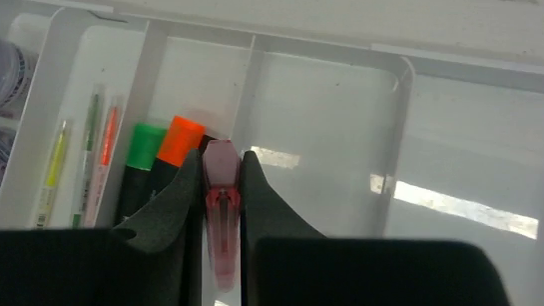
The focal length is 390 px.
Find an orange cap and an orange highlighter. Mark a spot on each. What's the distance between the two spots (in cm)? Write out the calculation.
Orange cap: pixel (184, 135), depth ≈ 26.8 cm
Orange highlighter: pixel (95, 194), depth ≈ 29.3 cm
Offset across the image ≈ 8.5 cm
Depth offset = 29.3 - 26.8 = 2.5 cm
Straight-line distance = √(offset across the image² + depth offset²) = √(8.5² + 2.5²) = 8.9 cm
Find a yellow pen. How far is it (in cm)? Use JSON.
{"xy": [57, 155], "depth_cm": 30.9}
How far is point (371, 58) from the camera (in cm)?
24.6
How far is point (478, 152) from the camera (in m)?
0.243
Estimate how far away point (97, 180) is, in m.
0.295
